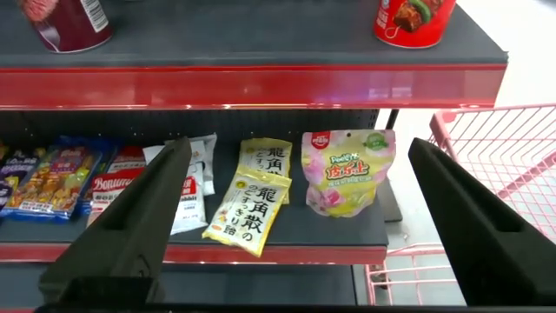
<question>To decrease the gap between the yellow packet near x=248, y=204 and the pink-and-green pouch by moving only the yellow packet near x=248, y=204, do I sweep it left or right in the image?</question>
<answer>right</answer>
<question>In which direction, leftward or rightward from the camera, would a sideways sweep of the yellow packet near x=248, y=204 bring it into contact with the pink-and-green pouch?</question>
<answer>rightward</answer>
